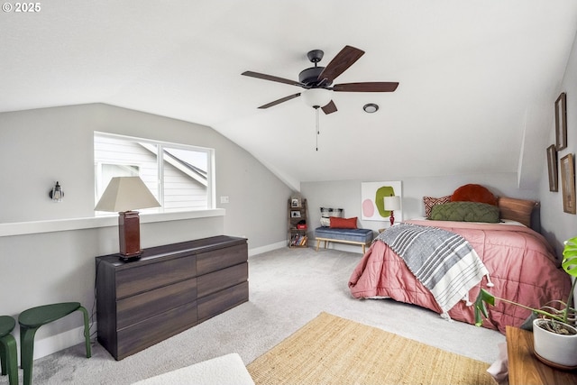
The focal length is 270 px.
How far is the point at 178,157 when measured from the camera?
4.23 m

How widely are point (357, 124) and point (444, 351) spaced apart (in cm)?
270

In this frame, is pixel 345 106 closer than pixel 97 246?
No

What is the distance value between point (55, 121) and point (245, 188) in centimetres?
286

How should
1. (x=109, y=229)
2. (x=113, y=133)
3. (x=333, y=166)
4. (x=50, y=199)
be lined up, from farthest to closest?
(x=333, y=166)
(x=113, y=133)
(x=50, y=199)
(x=109, y=229)

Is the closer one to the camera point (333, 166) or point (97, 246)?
point (97, 246)

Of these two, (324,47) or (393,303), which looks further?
(393,303)

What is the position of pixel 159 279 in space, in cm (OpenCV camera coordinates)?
(-110, 74, 228)

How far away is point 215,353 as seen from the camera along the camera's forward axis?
2.10 metres

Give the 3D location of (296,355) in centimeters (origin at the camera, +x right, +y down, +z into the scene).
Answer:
(6, 125, 205)

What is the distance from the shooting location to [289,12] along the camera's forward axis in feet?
5.76

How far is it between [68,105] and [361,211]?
470 centimetres

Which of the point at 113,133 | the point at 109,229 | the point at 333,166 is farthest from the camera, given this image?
the point at 333,166

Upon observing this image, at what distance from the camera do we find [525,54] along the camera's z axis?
89.6 inches

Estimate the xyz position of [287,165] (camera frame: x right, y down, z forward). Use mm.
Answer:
(-27, -545, 5383)

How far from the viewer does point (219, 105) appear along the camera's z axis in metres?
3.39

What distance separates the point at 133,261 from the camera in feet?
7.16

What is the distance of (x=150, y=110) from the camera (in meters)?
3.58

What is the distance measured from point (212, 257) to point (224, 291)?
414mm

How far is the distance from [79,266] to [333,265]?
3.35 meters

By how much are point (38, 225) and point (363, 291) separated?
9.91ft

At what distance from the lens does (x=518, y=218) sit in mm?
3551

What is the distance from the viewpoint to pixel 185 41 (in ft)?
6.37
